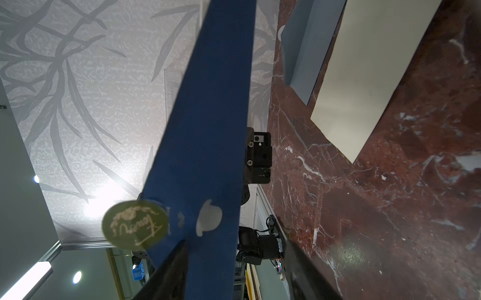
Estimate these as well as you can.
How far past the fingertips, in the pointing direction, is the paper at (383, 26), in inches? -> 7.6
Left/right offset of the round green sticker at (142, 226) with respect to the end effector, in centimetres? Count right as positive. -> -4.7
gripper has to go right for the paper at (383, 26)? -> yep
